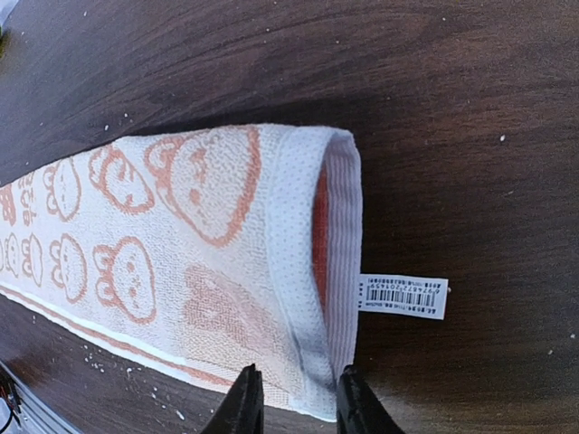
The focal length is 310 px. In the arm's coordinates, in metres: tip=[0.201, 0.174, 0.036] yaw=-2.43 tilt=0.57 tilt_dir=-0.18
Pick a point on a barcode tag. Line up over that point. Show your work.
Barcode tag: pixel (409, 296)
Spot straight below the gripper: (301, 376)
Error right in the image ≈ 0.034 m
Error up in the image ≈ 0.024 m
Image right, in the arm's axes = (cos(yaw), sin(yaw)) = (cos(-2.43), sin(-2.43)) = (-0.757, -0.653)
Image up, in the arm's axes = (-sin(yaw), cos(yaw)) = (0.653, -0.757)
Move = error right · image right + error up · image up = 0.034 · (-0.757, -0.653) + 0.024 · (0.653, -0.757) = (-0.010, -0.040) m
Target = tip + move = (0.201, 0.174) + (-0.010, -0.040) = (0.191, 0.134) m
Length of the move = √((-0.010)² + (-0.040)²) = 0.041 m
Already lined up (within 0.02 m)? 0.041 ≥ 0.02, so no
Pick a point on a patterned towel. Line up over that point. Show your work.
Patterned towel: pixel (172, 280)
Spot straight below the gripper: (301, 376)
Error right in the image ≈ -0.067 m
Error up in the image ≈ 0.026 m
Image right, in the arm's axes = (cos(yaw), sin(yaw)) = (cos(-2.43), sin(-2.43)) = (-0.757, -0.653)
Image up, in the arm's axes = (-sin(yaw), cos(yaw)) = (0.653, -0.757)
Move = error right · image right + error up · image up = -0.067 · (-0.757, -0.653) + 0.026 · (0.653, -0.757) = (0.068, 0.024) m
Target = tip + move = (0.201, 0.174) + (0.068, 0.024) = (0.269, 0.198) m
Length of the move = √(0.068² + 0.024²) = 0.072 m
Already lined up (within 0.02 m)? 0.072 ≥ 0.02, so no
